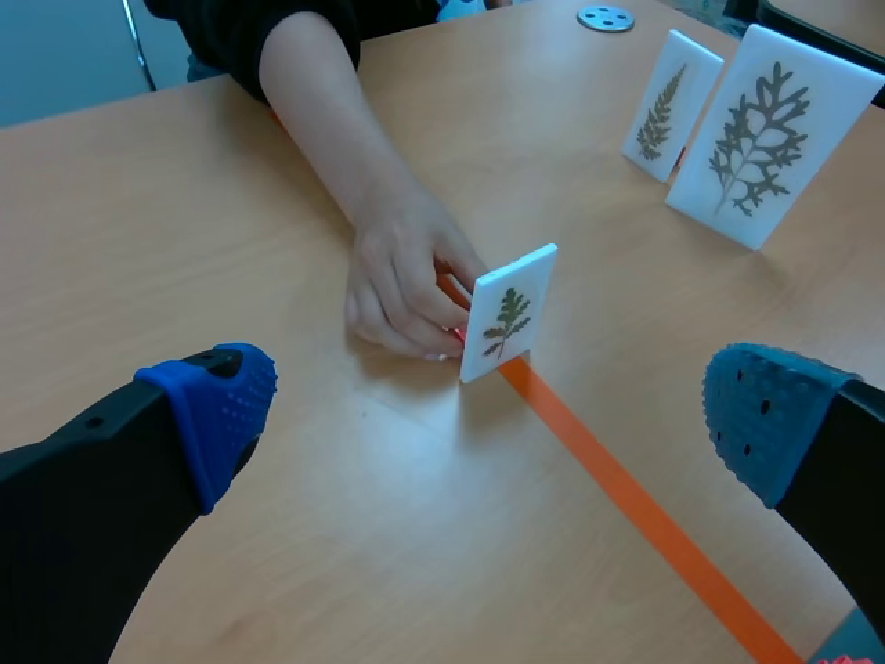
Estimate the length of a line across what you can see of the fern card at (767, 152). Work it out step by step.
Real size ≈ 14.5 cm
Endpoints: (727, 234), (818, 51)
Size in the image = √((818 - 727)² + (234 - 51)²) = 204 px
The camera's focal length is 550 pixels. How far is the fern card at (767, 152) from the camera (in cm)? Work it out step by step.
Distance = focal length · real size / size in the image = 550 · 14.5 / 204 = 39.1 cm
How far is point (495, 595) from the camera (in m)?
0.277
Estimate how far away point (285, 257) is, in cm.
41.5
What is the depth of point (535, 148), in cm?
52.6
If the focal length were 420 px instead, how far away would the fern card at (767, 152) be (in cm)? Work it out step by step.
Distance = focal length · real size / size in the image = 420 · 14.5 / 204 = 29.9 cm
